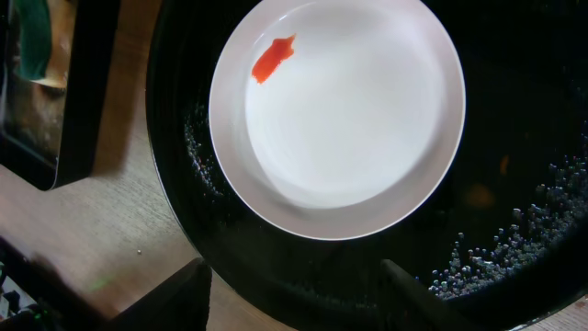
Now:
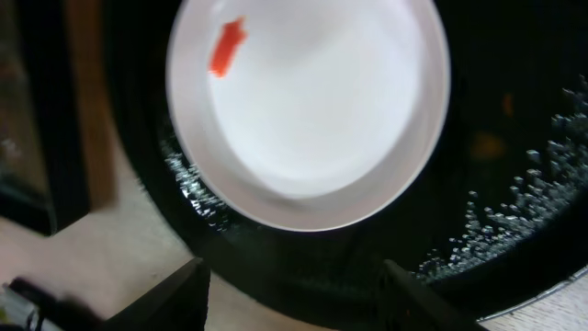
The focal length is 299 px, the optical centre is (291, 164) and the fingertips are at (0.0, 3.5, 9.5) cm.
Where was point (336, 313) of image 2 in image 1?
[315, 321]
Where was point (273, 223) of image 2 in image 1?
[277, 225]
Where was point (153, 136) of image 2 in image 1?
[180, 121]
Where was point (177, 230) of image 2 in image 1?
[179, 214]
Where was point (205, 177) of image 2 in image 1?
[222, 171]
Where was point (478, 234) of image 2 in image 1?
[457, 271]
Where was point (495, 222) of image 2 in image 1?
[474, 264]
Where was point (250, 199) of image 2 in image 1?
[260, 198]
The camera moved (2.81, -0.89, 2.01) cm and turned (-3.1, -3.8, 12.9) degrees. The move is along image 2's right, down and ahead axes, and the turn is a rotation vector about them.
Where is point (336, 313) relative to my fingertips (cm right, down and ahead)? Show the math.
In image 1: (315, 321)
Lens distortion: small
Without the rotation = (315, 321) rotated by (3.1, 3.8, -12.9) degrees = (366, 291)
Shift in x = 366 - 336 = 30 px
Pixels from centre = 366 - 291 = 75 px
Depth = (focal length * move right - pixels from centre * move ahead) / shift = (299 * 2.81 - 75 * 2.01) / 30 = (840.19 - 150.75) / 30 = 689.44 / 30 = 23.0 cm
Right of the camera = (x - centre x) * depth / focal length = (336 - 291) * 23.0 / 299 = 3.5 cm
Down from the camera = (y - centre y) * depth / focal length = (313 - 164) * 23.0 / 299 = 11.5 cm
From the fingertips = (right, down, depth) - fingertips = (3.5, 11.5, 23.0) - (0.0, 3.5, 9.5) = (3.5, 8.0, 13.5) cm
Between the fingers? no
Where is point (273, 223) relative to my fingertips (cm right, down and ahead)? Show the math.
In image 1: (277, 225)
Lens distortion: small
Without the rotation = (277, 225) rotated by (3.1, 3.8, -12.9) degrees = (309, 208)
Shift in x = 309 - 273 = 36 px
Pixels from centre = 309 - 291 = 18 px
Depth = (focal length * move right - pixels from centre * move ahead) / shift = (299 * 2.81 - 18 * 2.01) / 36 = (840.19 - 36.18) / 36 = 804.01 / 36 = 22.3 cm
Right of the camera = (x - centre x) * depth / focal length = (273 - 291) * 22.3 / 299 = -1.3 cm
Down from the camera = (y - centre y) * depth / focal length = (223 - 164) * 22.3 / 299 = 4.4 cm
From the fingertips = (right, down, depth) - fingertips = (-1.3, 4.4, 22.3) - (0.0, 3.5, 9.5) = (-1.3, 0.9, 12.8) cm
Between the fingers? no
